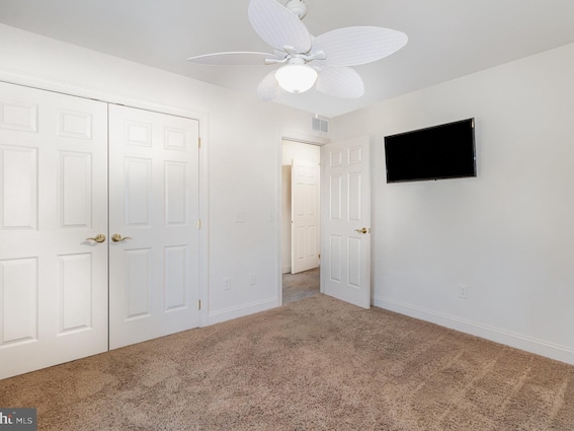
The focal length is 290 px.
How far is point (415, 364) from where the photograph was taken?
88.4 inches

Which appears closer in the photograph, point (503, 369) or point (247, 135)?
point (503, 369)

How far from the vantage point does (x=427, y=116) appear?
3091 millimetres

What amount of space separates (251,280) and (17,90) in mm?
2562

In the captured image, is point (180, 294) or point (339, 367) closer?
point (339, 367)

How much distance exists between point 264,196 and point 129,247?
4.95ft

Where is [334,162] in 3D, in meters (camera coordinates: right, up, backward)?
(0.64, 0.71, -3.92)

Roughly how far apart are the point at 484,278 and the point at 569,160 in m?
1.17

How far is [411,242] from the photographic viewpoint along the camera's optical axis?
3.25 meters

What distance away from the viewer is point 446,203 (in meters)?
2.96

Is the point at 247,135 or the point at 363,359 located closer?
the point at 363,359

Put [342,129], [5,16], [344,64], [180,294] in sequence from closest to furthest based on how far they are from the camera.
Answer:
[344,64]
[5,16]
[180,294]
[342,129]

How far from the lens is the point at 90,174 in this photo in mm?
2387

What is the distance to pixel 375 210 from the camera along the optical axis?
362cm

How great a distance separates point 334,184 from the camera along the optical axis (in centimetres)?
393

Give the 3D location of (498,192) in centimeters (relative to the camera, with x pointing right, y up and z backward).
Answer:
(192, 21, -261)

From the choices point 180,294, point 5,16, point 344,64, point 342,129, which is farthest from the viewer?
point 342,129

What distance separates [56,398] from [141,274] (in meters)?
1.01

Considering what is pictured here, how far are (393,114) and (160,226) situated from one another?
283cm

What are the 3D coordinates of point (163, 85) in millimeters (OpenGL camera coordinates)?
(-1162, 1219, -2753)

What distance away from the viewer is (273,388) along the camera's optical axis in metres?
1.95

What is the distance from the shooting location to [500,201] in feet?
8.53

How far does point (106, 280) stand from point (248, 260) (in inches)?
54.3
